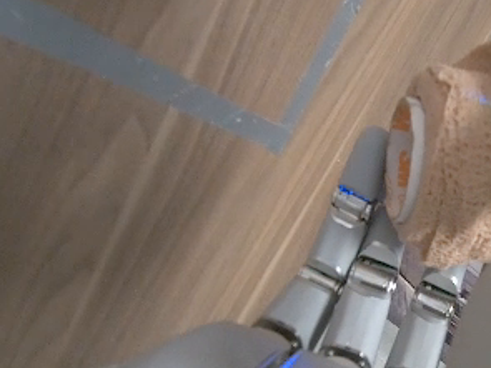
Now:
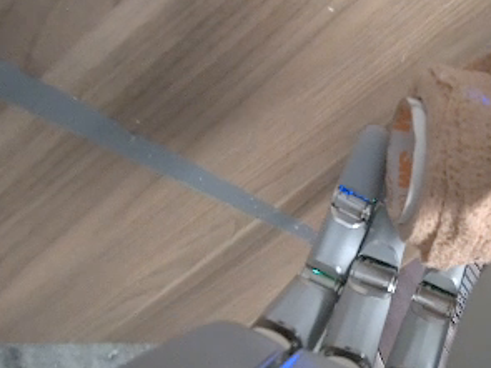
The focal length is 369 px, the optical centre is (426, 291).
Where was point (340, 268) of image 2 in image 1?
moved
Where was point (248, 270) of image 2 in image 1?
[205, 214]
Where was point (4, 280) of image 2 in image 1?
out of view
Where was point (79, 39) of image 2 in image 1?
out of view
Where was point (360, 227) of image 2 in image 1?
moved
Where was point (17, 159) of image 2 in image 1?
out of view
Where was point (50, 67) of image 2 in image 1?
out of view
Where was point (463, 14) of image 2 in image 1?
out of view
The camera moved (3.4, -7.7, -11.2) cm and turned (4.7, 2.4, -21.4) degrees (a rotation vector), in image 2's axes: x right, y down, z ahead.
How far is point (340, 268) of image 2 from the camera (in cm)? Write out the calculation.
Match in image 1: it moved, so can't triangulate
Depth by eye: about 11.9 cm
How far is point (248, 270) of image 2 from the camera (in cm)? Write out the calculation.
Match in image 1: (205, 214)
Lens distortion: small, but non-square pixels can throw off triangulation
Depth by eye: about 41.6 cm
